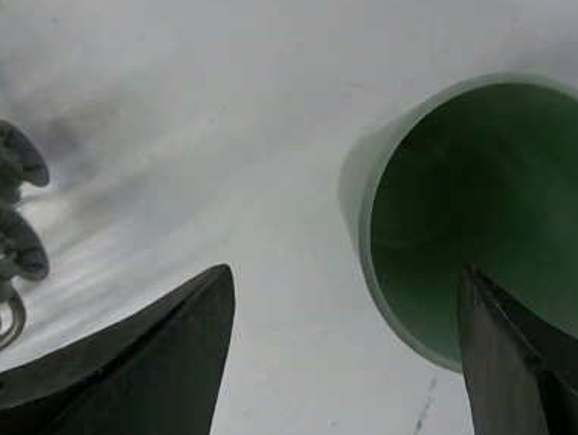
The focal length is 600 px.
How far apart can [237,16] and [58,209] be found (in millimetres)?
117

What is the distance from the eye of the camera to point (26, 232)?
0.20 metres

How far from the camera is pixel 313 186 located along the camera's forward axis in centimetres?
28.6

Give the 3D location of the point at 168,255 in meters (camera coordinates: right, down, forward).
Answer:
(-0.055, 0.017, 0.285)

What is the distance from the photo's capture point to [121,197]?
28.0 cm

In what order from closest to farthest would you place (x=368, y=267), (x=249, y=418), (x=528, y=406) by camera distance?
(x=528, y=406), (x=368, y=267), (x=249, y=418)

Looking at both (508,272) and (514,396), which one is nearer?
(514,396)

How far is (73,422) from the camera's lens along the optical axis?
0.241 feet

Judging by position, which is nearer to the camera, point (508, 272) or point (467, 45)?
point (508, 272)

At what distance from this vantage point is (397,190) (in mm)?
287

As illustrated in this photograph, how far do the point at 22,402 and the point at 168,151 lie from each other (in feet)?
0.70

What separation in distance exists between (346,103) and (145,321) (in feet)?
0.64

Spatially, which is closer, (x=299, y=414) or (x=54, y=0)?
(x=54, y=0)

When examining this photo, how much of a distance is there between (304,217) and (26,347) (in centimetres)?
13.8

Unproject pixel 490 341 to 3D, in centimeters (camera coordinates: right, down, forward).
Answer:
(3.6, 2.2, 10.4)

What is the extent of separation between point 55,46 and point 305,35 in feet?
0.35

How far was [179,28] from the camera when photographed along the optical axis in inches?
10.72

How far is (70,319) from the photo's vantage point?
286 millimetres

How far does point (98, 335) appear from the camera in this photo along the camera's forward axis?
104 millimetres

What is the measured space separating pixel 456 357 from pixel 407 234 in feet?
0.41

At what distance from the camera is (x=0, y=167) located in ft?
0.76

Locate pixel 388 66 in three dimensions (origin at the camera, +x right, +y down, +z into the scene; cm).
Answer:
(4.7, -7.2, 28.1)

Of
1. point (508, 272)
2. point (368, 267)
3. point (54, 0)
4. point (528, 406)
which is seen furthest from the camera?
point (54, 0)
